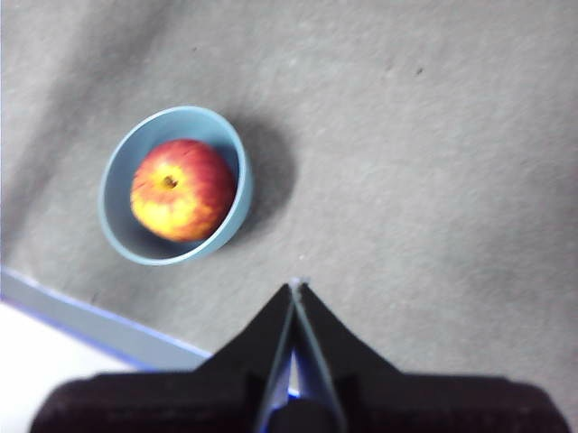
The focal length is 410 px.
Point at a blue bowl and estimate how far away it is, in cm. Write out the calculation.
Pixel: (131, 239)
Edge pixels: (98, 202), (250, 167)
Apparent size = √((250 - 98)² + (202 - 167)²) = 156 px
True size ≈ 12.0 cm
Distance from the camera = focal length × true size / apparent size = 410 × 12.0 / 156 = 31.5 cm
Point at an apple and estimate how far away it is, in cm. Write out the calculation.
Pixel: (183, 187)
Edge pixels: (155, 233), (210, 147)
Apparent size = √((210 - 155)² + (233 - 147)²) = 102 px
True size ≈ 7.3 cm
Distance from the camera = focal length × true size / apparent size = 410 × 7.3 / 102 = 29.3 cm
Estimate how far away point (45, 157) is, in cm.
43.0
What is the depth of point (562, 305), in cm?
25.1
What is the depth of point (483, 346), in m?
0.26
